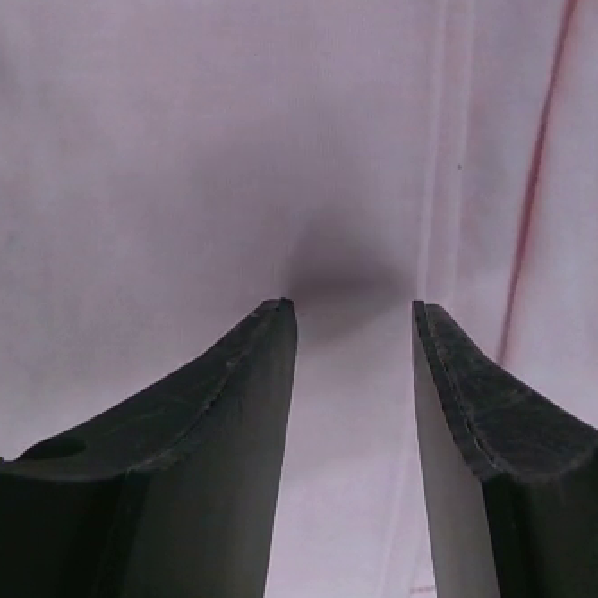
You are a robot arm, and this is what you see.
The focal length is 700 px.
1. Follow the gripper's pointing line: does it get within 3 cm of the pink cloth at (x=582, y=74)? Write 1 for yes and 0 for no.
0
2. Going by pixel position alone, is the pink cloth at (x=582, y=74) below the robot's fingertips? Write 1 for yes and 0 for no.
0.
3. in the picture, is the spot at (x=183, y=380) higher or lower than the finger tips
In the picture, the spot at (x=183, y=380) appears lower than the finger tips.
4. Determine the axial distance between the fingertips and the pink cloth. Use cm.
Roughly 3.0 cm ahead of the tips.
